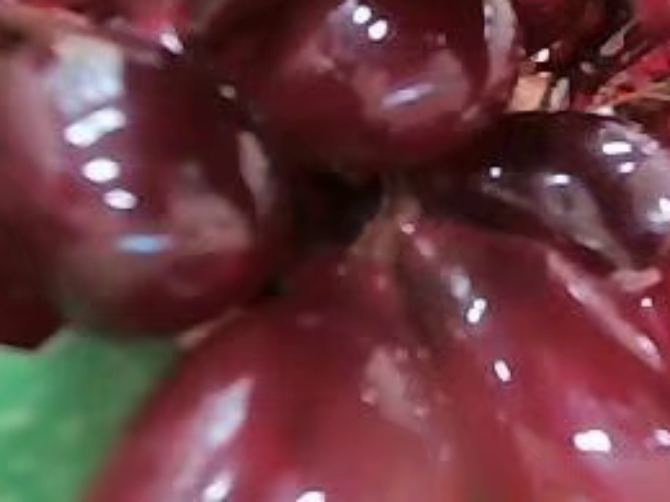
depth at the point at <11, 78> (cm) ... 9.6
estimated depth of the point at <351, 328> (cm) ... 9.0
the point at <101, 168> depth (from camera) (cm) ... 9.3
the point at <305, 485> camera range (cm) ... 7.9
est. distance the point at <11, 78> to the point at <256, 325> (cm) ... 3.7
